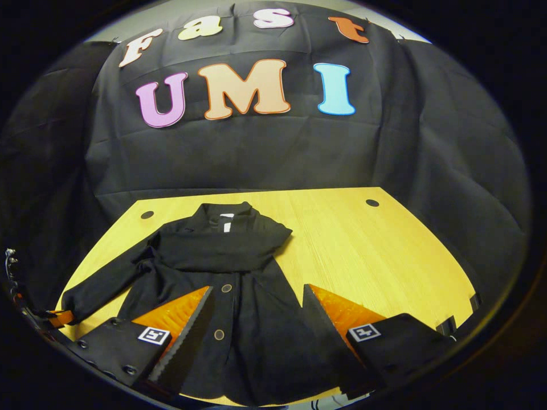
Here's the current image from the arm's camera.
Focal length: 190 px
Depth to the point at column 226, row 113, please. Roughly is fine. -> 70 cm
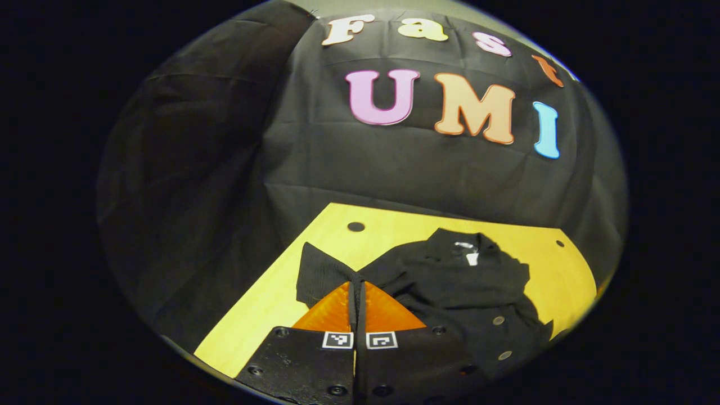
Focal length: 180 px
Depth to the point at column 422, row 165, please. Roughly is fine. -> 67 cm
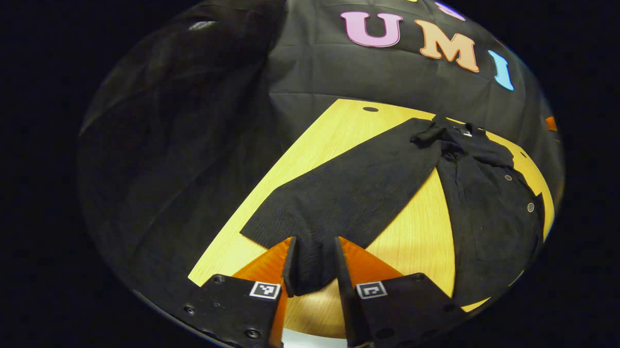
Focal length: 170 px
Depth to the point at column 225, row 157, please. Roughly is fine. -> 64 cm
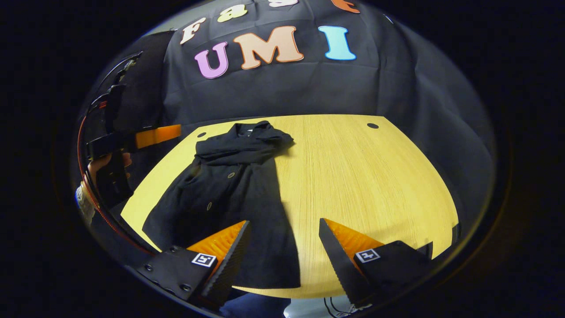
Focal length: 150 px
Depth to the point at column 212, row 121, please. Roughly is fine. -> 94 cm
